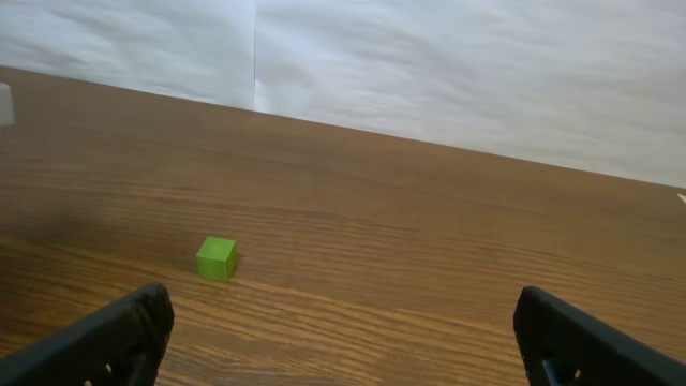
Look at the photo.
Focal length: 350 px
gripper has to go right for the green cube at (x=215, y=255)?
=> no
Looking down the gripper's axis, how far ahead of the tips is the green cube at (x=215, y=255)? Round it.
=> 17 cm
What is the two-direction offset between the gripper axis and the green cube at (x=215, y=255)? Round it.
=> left: 11 cm, then down: 12 cm
